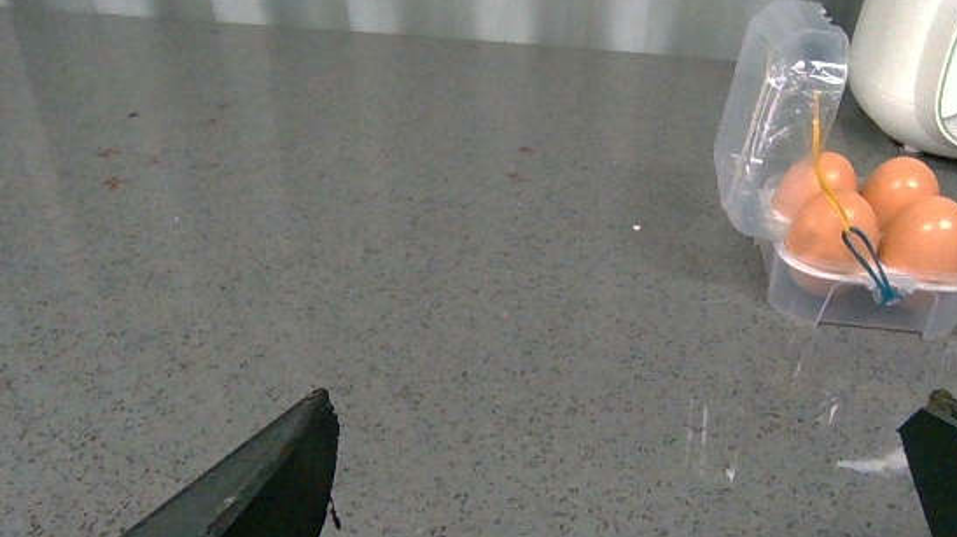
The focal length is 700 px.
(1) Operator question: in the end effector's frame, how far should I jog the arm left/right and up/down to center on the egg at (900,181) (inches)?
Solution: right by 6.6 inches; down by 2.8 inches
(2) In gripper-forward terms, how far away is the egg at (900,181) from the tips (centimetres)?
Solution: 25.7 centimetres
